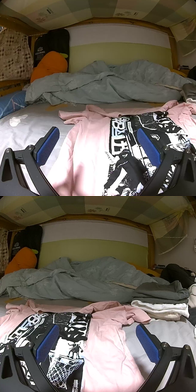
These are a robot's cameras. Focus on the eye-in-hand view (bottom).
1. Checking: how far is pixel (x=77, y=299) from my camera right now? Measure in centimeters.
I'd estimate 51.1 cm.
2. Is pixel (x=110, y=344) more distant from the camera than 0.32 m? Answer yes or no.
No
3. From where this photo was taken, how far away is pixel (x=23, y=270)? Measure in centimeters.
64.3 cm.
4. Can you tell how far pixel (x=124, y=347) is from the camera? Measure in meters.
0.167 m from the camera.
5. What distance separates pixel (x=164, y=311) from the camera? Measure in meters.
0.259 m or so.
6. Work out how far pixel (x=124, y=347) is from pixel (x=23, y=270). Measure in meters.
That's roughly 0.951 m.
